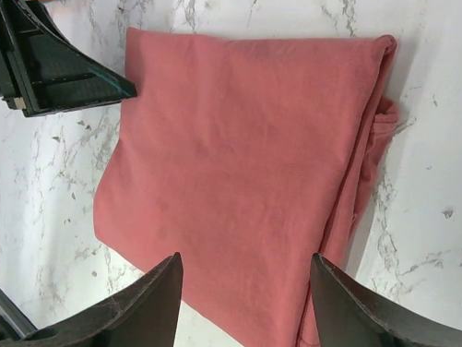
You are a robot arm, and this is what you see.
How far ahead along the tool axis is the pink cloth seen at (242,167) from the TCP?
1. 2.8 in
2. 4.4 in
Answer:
2
